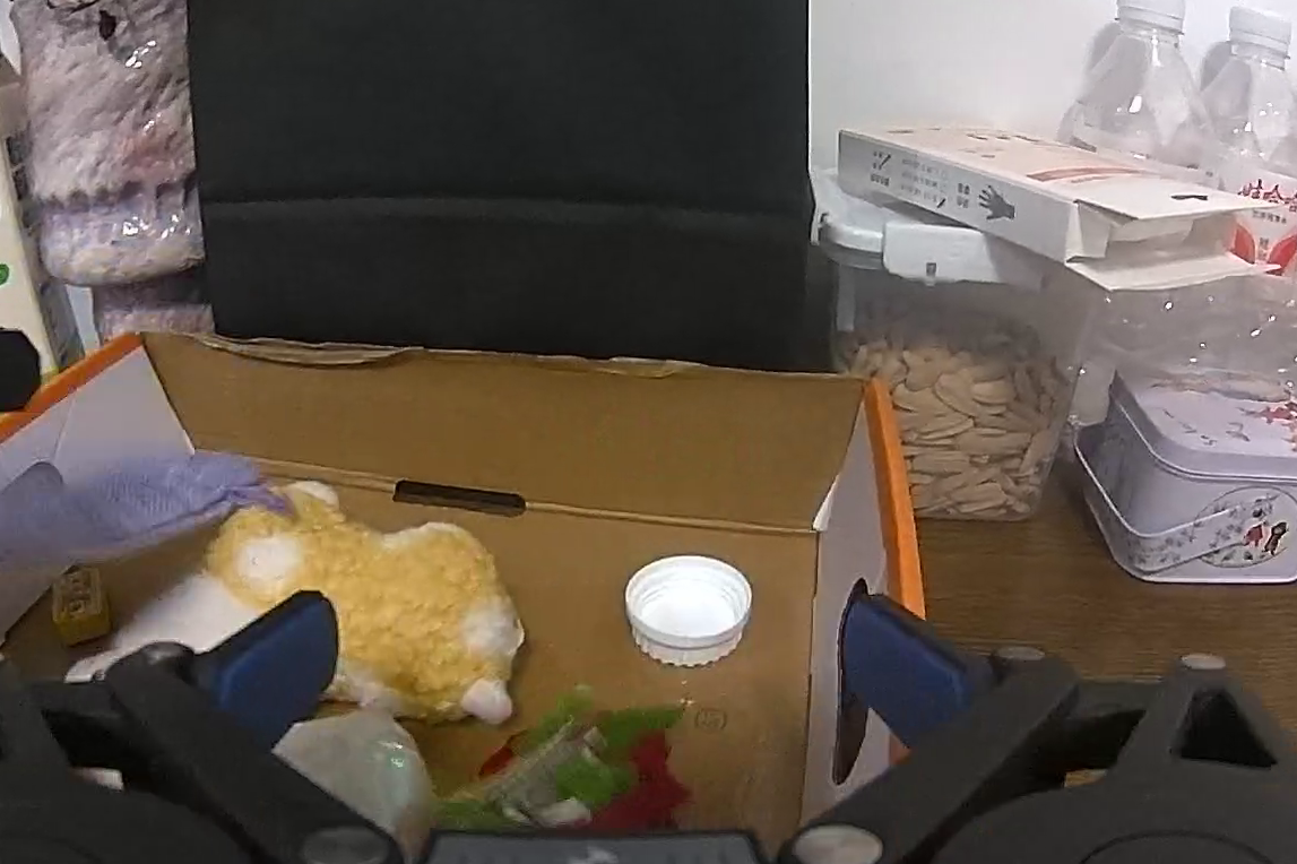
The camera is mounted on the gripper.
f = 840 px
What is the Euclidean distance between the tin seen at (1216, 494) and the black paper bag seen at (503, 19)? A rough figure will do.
12 in
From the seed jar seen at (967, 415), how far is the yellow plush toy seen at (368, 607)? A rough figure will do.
9 in
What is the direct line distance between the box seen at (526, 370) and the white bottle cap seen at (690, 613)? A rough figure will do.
4 in
